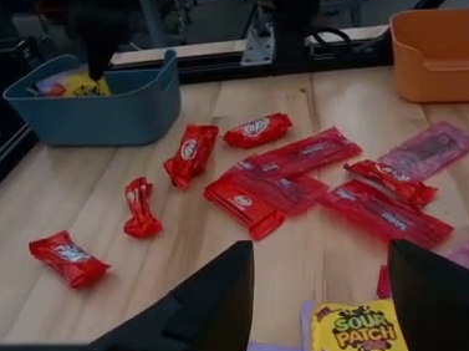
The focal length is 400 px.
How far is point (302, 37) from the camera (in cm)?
62.0
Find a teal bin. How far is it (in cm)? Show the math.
Position in the image: (130, 117)
Edge pixels: (12, 104), (179, 96)
Size in the image = √((179 - 12)² + (104 - 96)²) = 167 px
True size ≈ 20.2 cm
Distance = focal length × true size / size in the image = 400 × 20.2 / 167 = 48.4 cm
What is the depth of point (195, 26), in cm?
340.8
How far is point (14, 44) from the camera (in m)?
2.059
